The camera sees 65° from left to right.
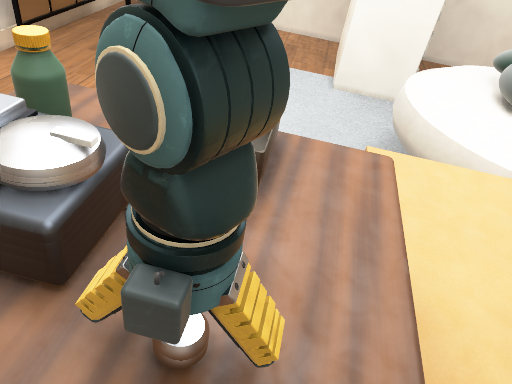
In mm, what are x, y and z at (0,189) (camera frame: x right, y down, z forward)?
(-208, -2, 324)

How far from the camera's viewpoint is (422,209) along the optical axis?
0.86 m

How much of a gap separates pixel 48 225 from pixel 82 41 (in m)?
3.12

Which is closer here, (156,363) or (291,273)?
(156,363)

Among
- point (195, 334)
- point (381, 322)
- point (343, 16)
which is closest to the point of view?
point (195, 334)

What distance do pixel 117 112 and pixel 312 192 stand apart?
1.225 feet

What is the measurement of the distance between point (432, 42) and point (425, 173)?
3325 mm

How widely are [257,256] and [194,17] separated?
30.3 cm

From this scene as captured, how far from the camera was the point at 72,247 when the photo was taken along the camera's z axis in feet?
1.11

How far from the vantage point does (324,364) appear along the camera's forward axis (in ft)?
1.07

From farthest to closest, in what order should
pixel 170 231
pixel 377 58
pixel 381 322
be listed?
pixel 377 58 → pixel 381 322 → pixel 170 231

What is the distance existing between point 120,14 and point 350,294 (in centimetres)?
32.2

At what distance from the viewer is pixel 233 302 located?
242 mm

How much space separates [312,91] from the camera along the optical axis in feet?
9.12

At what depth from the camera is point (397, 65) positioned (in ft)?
8.84

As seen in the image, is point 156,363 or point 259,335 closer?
point 259,335

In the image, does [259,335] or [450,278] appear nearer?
[259,335]

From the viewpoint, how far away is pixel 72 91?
0.63 m

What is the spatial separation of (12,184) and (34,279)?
8.3 centimetres

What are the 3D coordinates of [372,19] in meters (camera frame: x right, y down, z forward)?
(0.751, -1.111, 2.563)

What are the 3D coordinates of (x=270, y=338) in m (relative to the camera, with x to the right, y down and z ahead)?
(0.010, 0.100, 0.273)

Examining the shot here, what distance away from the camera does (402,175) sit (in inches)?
37.81

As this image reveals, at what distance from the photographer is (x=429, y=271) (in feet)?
2.34
